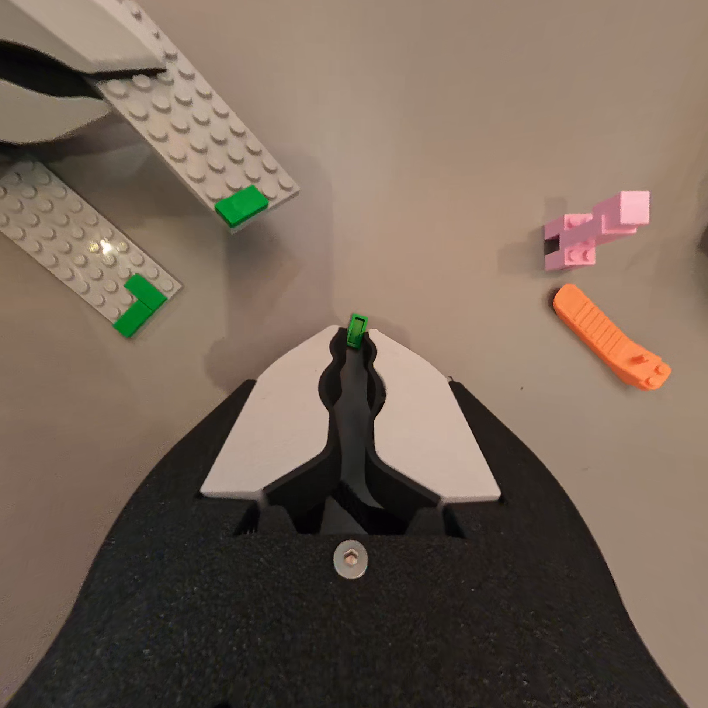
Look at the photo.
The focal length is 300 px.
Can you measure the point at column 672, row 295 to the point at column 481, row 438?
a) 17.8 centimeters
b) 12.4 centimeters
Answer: a
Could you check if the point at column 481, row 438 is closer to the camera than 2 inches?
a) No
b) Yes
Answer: a
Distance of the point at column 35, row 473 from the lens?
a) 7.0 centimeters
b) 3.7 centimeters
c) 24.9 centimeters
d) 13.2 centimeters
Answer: d
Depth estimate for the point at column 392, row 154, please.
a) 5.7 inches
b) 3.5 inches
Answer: a
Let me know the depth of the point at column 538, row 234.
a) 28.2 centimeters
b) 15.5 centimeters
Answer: b
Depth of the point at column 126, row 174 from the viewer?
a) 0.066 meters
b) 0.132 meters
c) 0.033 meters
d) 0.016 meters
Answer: b
